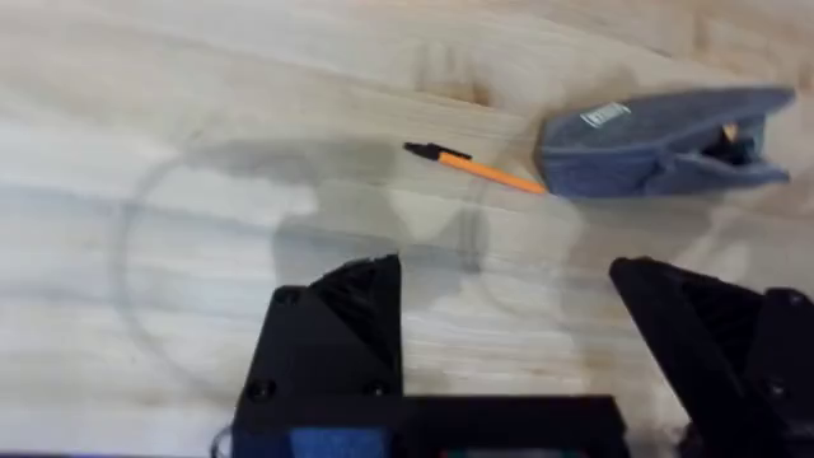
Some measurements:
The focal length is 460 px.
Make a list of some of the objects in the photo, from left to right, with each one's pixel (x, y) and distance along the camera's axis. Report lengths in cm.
1. orange pen: [433, 152]; 42.2 cm
2. gray fabric pouch: [701, 140]; 39.7 cm

